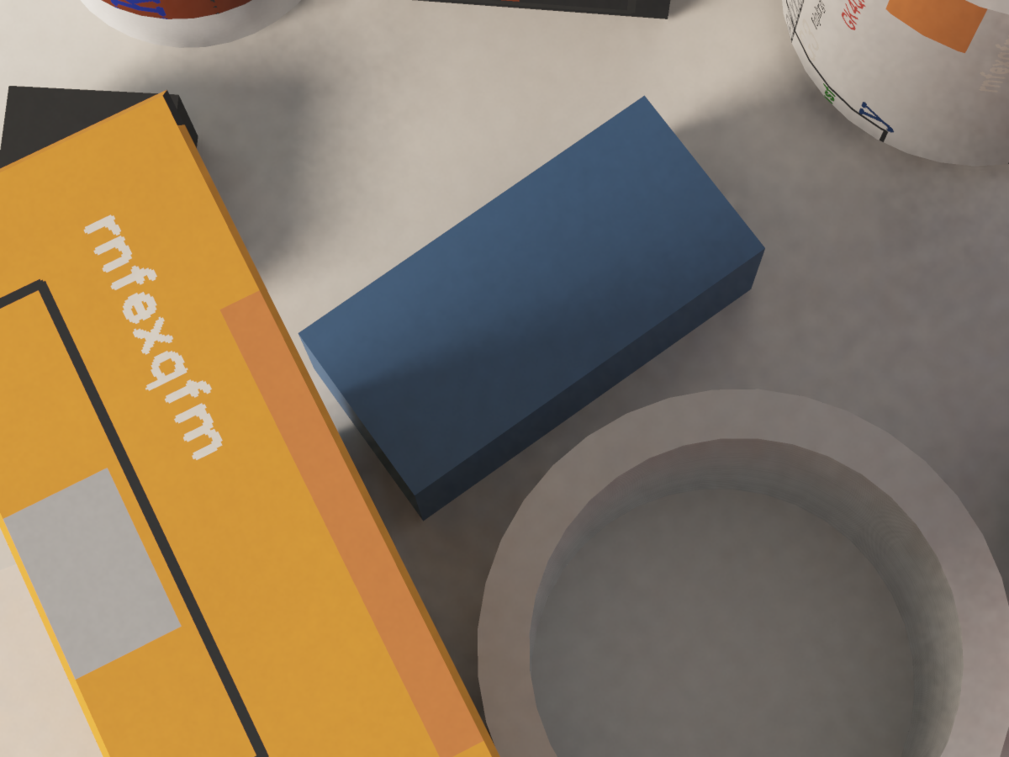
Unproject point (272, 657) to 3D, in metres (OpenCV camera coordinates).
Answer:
(-0.025, 0.030, 0.215)

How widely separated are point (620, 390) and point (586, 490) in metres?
0.057

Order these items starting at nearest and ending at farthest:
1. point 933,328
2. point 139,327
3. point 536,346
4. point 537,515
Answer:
point 139,327, point 537,515, point 536,346, point 933,328

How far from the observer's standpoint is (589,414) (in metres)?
0.411

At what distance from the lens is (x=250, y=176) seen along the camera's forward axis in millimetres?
425

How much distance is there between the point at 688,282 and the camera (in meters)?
0.388

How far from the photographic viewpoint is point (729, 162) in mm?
424

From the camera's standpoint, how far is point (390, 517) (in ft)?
1.334

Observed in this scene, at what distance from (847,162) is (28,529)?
247mm

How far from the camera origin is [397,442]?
1.252 ft

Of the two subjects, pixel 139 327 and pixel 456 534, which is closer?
pixel 139 327

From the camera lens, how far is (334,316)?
1.273 feet

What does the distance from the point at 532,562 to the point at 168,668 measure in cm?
14.6

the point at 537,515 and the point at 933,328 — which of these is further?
the point at 933,328

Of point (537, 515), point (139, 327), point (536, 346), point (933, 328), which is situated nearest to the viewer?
point (139, 327)

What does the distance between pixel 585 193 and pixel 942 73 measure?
0.235 feet

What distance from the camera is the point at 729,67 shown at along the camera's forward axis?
429 millimetres

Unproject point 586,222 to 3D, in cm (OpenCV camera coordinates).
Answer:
(1.6, -3.1, 39.2)

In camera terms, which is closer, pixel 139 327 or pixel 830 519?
pixel 139 327

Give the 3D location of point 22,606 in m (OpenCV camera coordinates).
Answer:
(-0.088, 0.041, 0.363)

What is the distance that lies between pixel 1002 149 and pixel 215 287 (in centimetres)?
22.8

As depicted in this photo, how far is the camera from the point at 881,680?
0.397 meters

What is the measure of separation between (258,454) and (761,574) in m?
0.200
